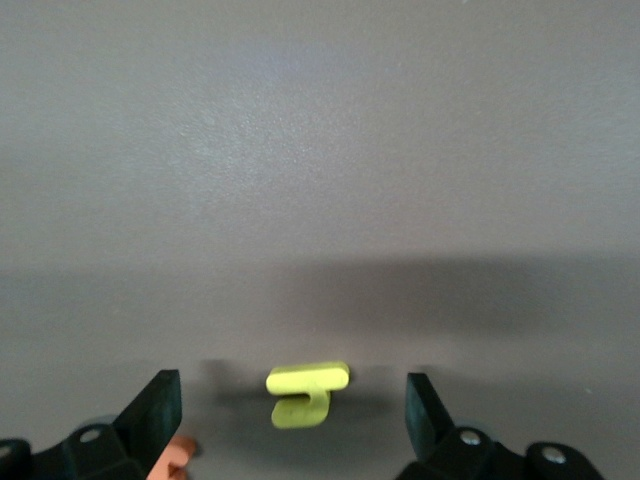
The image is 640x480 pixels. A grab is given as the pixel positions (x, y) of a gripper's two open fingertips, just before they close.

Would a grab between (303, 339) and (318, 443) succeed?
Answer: Yes

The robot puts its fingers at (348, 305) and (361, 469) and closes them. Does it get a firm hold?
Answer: No

